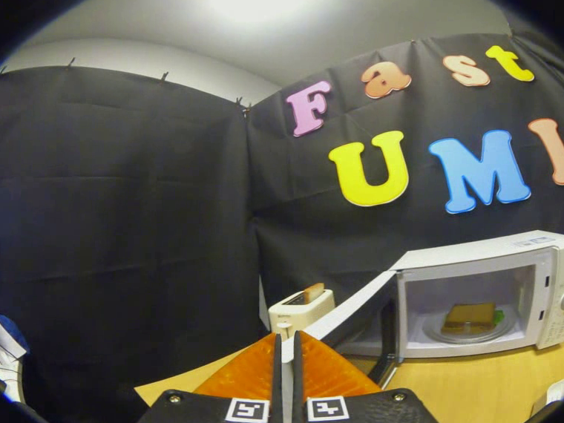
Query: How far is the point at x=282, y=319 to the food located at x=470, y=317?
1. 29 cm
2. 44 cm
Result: 2.
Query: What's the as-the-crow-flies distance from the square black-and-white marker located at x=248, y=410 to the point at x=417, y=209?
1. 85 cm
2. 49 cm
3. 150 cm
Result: 1.
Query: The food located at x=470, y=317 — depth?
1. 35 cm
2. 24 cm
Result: 1.
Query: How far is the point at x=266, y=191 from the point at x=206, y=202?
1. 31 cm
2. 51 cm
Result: 1.
